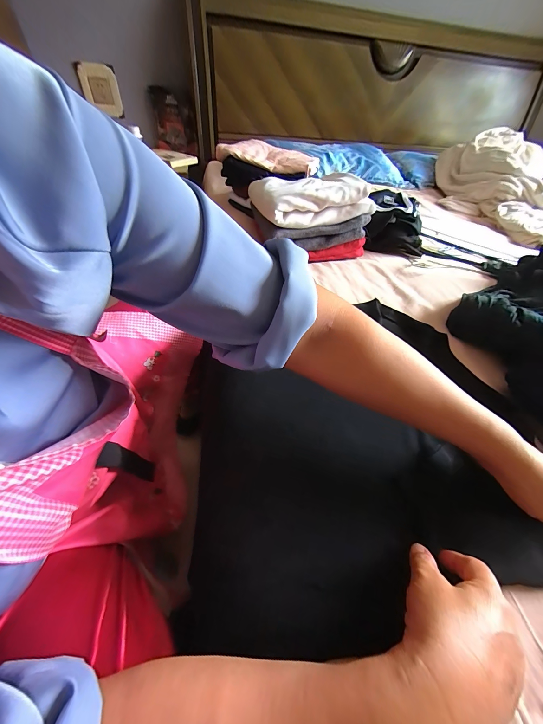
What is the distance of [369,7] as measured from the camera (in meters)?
1.272

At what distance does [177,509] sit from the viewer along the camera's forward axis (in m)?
0.577

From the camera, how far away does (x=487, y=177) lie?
1170 mm

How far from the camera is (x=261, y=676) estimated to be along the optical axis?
17.2 cm

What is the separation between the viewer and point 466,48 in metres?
1.237

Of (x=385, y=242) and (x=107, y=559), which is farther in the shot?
(x=385, y=242)

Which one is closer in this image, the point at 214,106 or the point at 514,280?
the point at 514,280

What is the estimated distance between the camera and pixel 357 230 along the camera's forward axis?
69.4cm

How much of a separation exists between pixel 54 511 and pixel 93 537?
13.1 cm

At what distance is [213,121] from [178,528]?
180.3 centimetres

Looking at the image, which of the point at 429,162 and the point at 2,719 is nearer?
the point at 2,719

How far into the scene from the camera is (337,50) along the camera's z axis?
50.31 inches

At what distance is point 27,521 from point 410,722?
0.268 metres

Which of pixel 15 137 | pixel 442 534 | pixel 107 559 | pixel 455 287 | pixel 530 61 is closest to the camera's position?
pixel 15 137

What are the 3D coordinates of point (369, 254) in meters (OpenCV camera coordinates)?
(0.281, -0.309, 0.778)

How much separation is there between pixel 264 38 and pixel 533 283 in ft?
4.995

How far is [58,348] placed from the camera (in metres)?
0.200

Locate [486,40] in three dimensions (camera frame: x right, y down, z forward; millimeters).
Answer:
(933, -1396, 1173)

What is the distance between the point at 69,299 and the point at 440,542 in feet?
1.190

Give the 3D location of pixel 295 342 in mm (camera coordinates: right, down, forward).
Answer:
(19, -15, 210)

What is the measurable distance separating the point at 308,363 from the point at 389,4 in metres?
1.852

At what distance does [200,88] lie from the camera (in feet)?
4.283

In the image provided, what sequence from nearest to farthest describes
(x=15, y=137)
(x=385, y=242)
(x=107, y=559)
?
1. (x=15, y=137)
2. (x=107, y=559)
3. (x=385, y=242)
